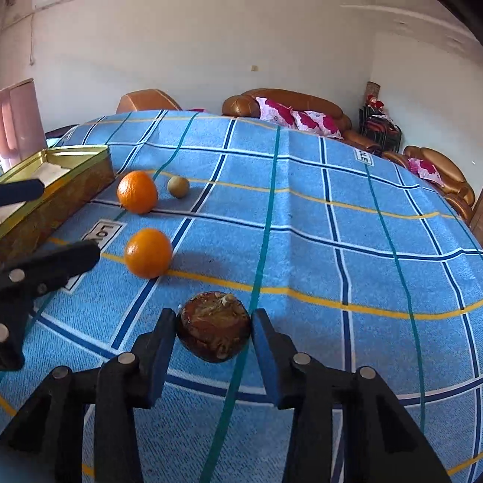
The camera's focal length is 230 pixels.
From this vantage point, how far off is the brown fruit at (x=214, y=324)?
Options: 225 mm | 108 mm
108 mm
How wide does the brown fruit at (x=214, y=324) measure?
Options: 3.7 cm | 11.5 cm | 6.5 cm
3.7 cm
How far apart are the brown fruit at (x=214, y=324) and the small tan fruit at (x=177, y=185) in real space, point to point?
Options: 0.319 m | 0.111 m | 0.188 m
0.188 m
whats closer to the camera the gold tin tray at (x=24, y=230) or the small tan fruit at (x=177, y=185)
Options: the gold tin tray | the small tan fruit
the gold tin tray
